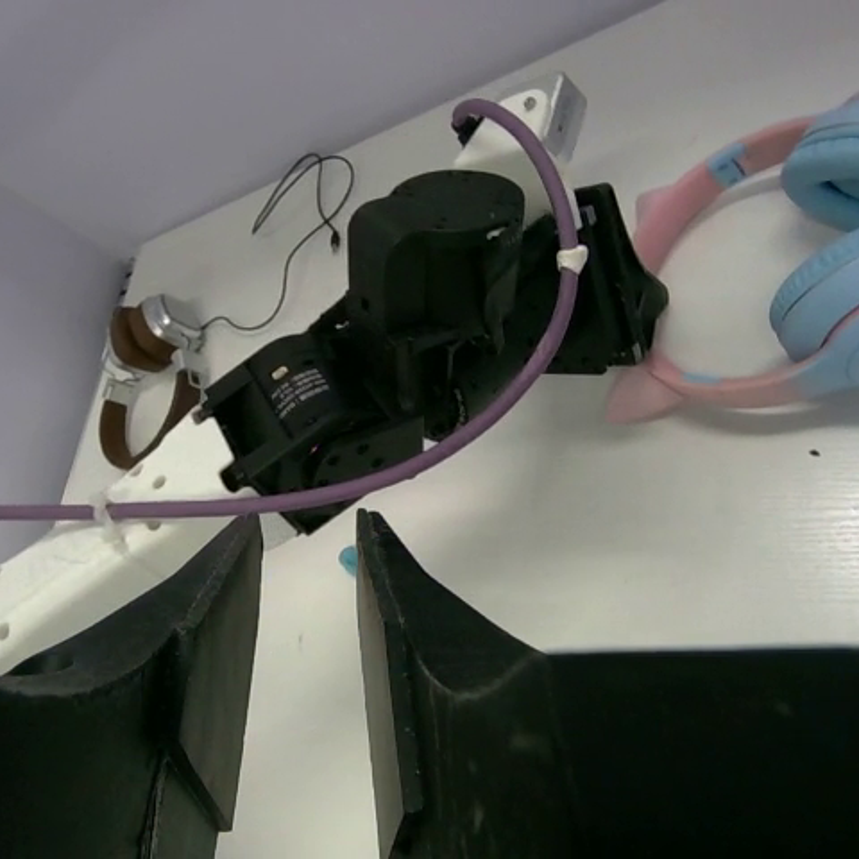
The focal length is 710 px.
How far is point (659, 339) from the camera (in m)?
0.44
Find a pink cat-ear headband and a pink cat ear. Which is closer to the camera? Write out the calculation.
Pink cat-ear headband: at (836, 312), depth: about 32.0 cm
Pink cat ear: at (641, 398), depth: about 42.9 cm
Depths: 32.0 < 42.9
Closer to the camera: pink cat-ear headband
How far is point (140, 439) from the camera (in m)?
0.79
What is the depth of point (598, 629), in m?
0.40
